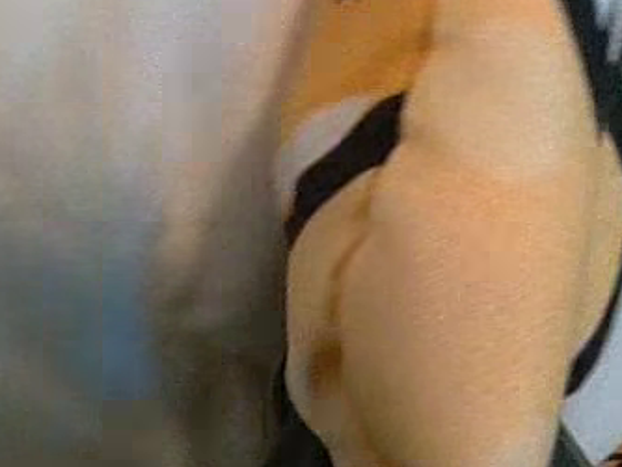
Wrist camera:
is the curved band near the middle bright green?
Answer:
No, it's black.
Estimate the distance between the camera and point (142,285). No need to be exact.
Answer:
86 mm.
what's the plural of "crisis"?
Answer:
Crises
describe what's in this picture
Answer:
A blurry close-up of rounded, beige, skin-like shapes with dark bands and an orange patch on the right, against a hazy grey-blue area on the left.
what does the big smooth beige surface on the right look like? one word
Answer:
Skin
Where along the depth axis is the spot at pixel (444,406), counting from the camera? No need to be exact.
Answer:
The spot at pixel (444,406) sits about 54 mm away.
